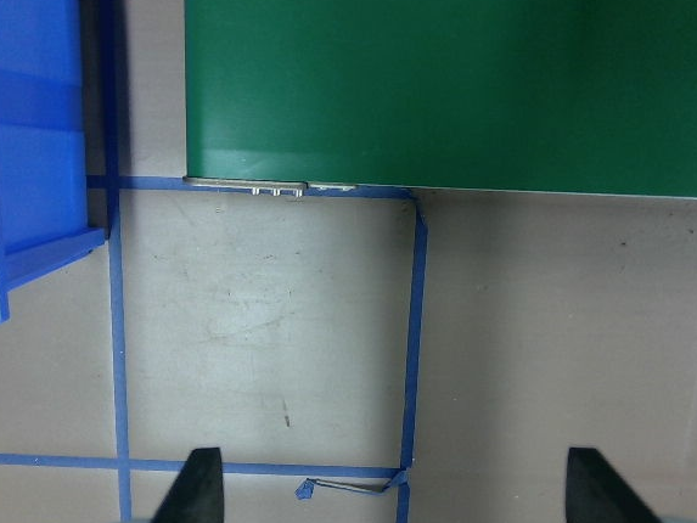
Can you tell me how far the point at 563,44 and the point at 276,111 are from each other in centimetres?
18.3

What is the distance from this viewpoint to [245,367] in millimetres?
464

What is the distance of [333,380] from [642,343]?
25.4 centimetres

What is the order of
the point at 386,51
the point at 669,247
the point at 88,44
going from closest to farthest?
1. the point at 386,51
2. the point at 88,44
3. the point at 669,247

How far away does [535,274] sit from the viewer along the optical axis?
1.465 ft

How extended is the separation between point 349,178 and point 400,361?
0.570 ft

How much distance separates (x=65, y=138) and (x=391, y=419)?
328mm

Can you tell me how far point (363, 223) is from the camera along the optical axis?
17.30 inches

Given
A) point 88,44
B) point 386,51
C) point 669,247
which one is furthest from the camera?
point 669,247

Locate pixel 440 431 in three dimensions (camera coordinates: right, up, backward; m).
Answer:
(0.078, -0.142, -0.474)

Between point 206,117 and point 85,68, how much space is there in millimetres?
131

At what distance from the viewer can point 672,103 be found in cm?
35.2

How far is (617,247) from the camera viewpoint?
44.2cm

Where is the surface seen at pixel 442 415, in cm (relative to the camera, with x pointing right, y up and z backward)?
(7.8, -12.8, -47.1)

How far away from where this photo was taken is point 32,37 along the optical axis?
0.345m

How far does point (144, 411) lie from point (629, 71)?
0.440 m

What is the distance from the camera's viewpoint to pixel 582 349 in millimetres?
459

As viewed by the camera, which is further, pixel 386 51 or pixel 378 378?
pixel 378 378

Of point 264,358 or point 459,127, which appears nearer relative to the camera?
point 459,127

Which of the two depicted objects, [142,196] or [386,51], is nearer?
[386,51]

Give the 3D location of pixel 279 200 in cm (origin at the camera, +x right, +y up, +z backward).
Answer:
(-5.4, 4.8, -43.7)

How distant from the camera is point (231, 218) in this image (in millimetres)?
439

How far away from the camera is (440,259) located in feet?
1.459
